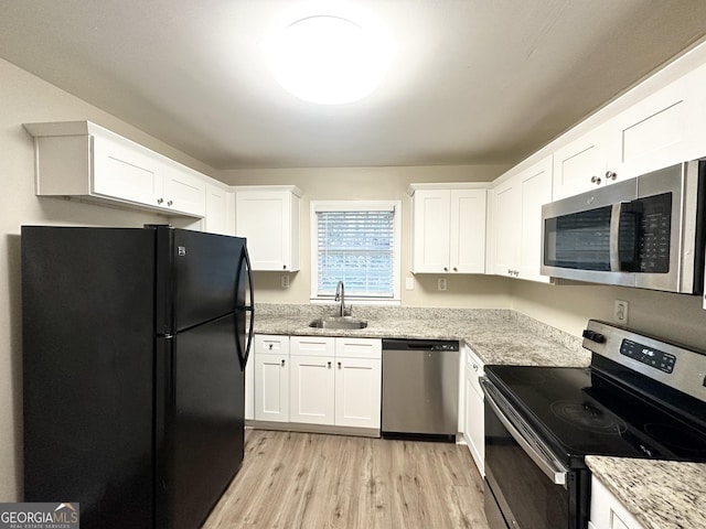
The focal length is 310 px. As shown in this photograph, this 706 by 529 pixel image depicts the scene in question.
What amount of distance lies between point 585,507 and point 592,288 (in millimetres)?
1310

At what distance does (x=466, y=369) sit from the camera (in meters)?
2.34

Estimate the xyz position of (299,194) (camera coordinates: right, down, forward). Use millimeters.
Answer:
(-547, -717, 3133)

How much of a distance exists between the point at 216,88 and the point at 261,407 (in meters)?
2.36

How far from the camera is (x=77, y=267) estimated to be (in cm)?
138

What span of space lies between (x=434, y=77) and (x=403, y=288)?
6.51ft

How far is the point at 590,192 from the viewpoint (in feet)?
4.09

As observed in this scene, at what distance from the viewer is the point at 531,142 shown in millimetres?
2461

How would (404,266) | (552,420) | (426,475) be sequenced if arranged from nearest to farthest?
(552,420)
(426,475)
(404,266)

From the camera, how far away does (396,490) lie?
196 centimetres

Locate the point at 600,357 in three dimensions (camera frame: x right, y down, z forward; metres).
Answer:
(1.27, 0.48, 1.57)

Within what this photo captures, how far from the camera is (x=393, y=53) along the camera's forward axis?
1379 mm

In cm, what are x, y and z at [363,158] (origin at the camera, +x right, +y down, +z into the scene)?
(10, -99, 285)

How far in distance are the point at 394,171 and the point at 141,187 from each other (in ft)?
7.13

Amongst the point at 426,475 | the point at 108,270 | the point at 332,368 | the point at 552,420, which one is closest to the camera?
the point at 552,420

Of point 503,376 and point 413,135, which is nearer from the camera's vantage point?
point 503,376

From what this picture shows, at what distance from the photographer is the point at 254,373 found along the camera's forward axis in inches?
102

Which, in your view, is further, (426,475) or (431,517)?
(426,475)

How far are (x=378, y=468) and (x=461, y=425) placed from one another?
0.74 metres

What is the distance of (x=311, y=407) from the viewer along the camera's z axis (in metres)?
2.54

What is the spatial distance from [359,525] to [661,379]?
5.33ft

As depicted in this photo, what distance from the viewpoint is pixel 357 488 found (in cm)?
197

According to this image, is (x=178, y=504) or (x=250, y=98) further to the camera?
(x=250, y=98)
